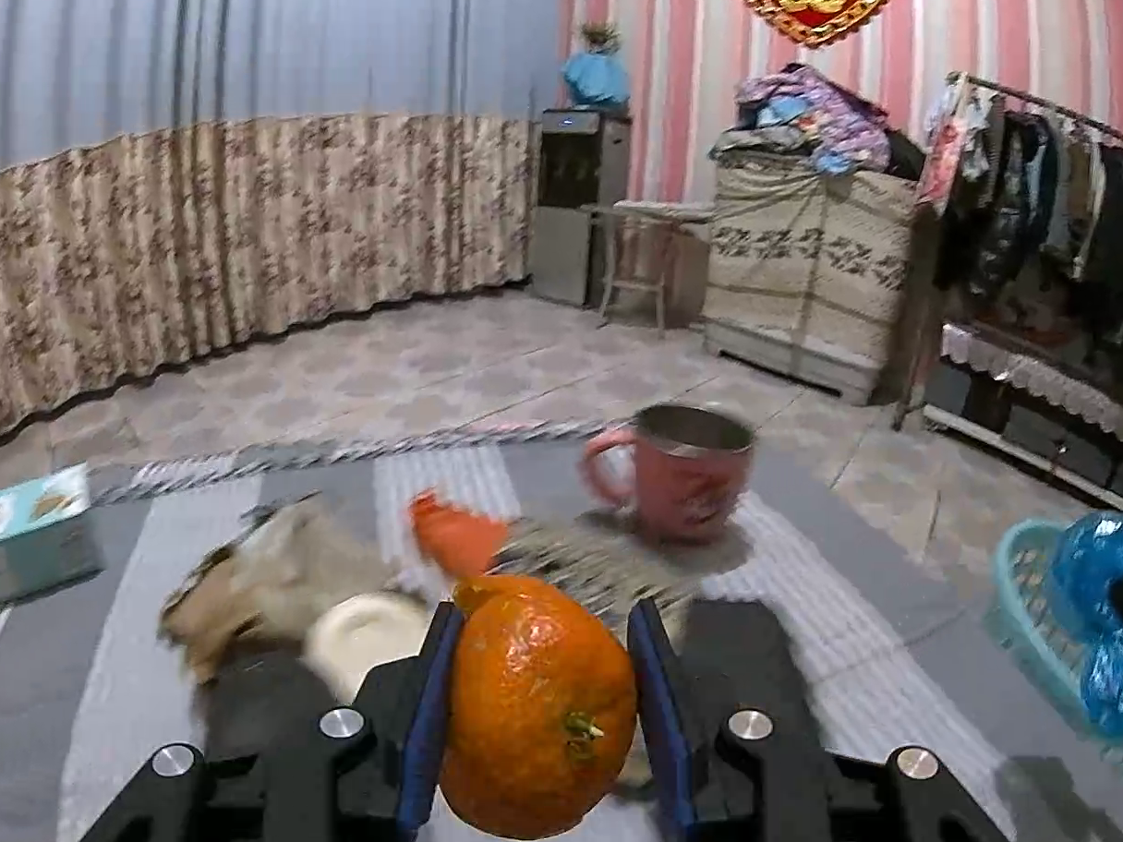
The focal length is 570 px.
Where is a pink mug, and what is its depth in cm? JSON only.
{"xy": [679, 473], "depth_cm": 31.9}
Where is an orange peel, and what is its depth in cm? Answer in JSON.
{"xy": [540, 713], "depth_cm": 8.9}
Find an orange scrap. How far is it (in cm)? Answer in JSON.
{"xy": [457, 533], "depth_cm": 32.9}
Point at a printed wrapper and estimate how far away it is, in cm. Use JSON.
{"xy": [591, 556], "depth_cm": 27.7}
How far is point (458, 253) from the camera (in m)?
2.71
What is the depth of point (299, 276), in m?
2.19
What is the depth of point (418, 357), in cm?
205.2
